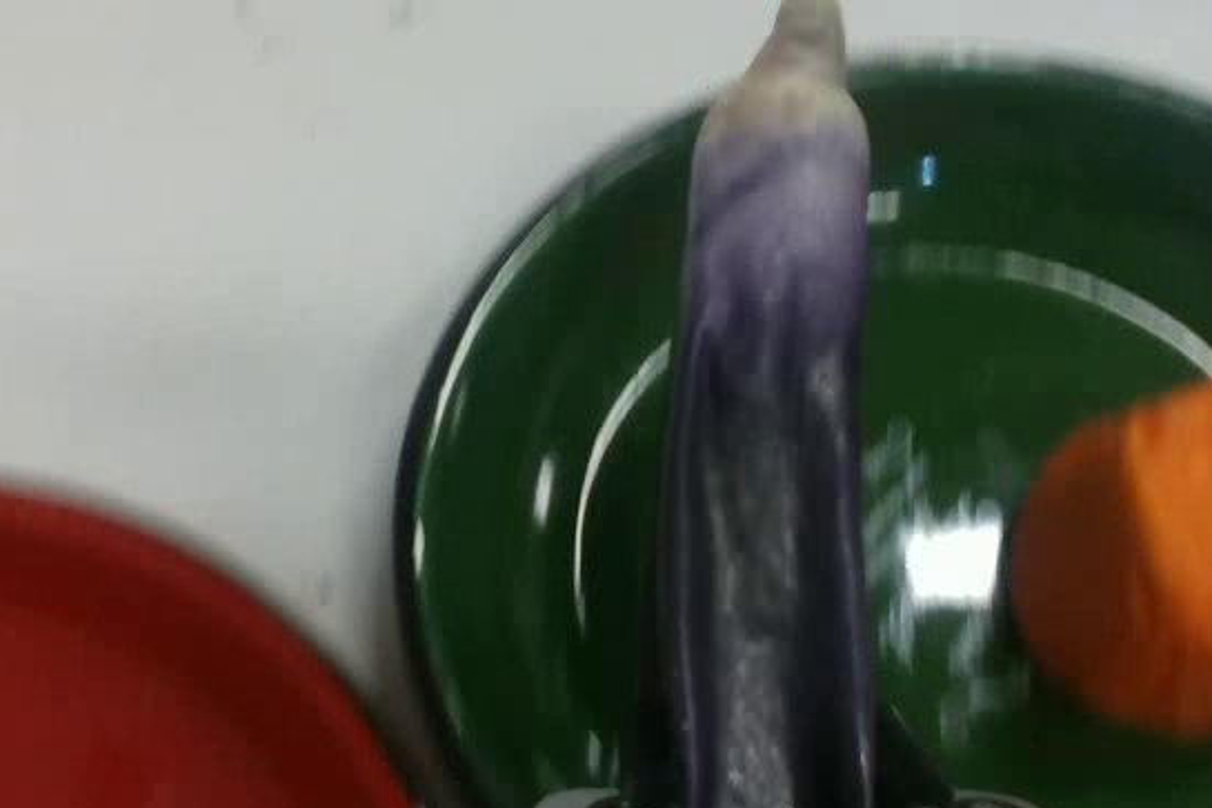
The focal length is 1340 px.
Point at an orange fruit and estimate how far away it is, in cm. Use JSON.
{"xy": [1133, 559], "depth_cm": 24.0}
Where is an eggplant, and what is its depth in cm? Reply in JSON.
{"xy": [775, 513], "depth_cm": 17.1}
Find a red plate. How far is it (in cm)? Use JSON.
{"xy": [41, 777], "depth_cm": 28.2}
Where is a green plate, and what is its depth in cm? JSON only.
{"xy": [532, 537], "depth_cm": 28.8}
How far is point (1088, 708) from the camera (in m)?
0.274
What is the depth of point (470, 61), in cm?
34.6
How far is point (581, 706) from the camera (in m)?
0.280
